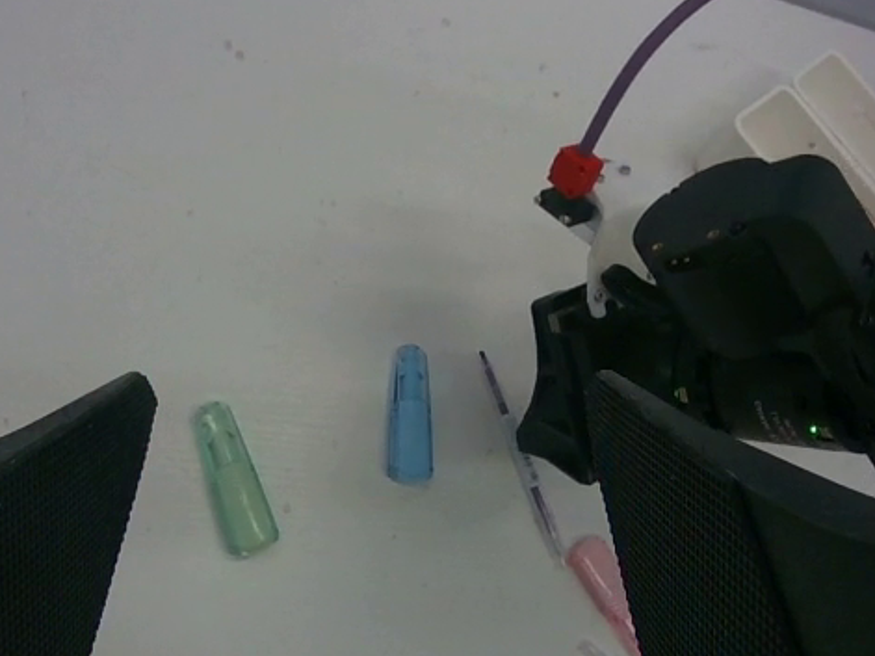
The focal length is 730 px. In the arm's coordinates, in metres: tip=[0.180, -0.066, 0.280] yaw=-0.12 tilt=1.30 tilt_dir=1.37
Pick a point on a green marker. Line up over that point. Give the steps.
Green marker: pixel (236, 480)
Where the gripper would land: (217, 566)
Offset right in the image ≈ 0.004 m
Offset up in the image ≈ 0.043 m
Image right, in the arm's axes = (cos(yaw), sin(yaw)) = (cos(-0.12), sin(-0.12)) = (0.993, -0.120)
Image up, in the arm's axes = (-sin(yaw), cos(yaw)) = (0.120, 0.993)
Move = offset right × image right + offset up × image up = 0.004 × (0.993, -0.120) + 0.043 × (0.120, 0.993) = (0.009, 0.042) m
New position = tip + move = (0.180, -0.066) + (0.009, 0.042) = (0.189, -0.024) m
Length of the move = √(0.009² + 0.042²) = 0.043 m
Lined up before moving (within 0.02 m)? 0.043 ≥ 0.02, so no
